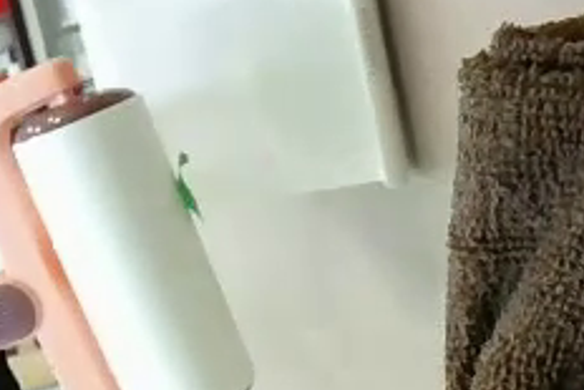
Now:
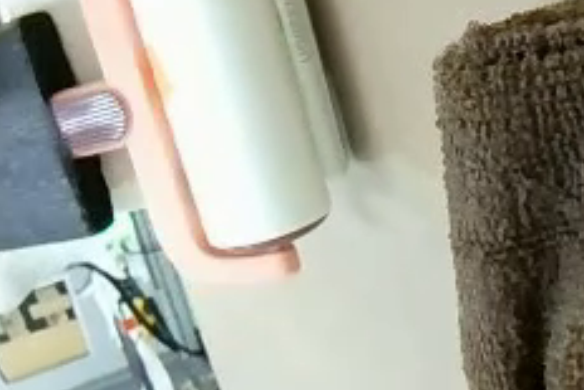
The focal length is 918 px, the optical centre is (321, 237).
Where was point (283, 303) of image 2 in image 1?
[322, 314]
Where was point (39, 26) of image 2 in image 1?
moved
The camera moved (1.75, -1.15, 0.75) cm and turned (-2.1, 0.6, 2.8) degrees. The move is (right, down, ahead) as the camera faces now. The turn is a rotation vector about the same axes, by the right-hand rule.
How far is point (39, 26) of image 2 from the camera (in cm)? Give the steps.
In image 1: it moved, so can't triangulate
Depth ≈ 29.6 cm
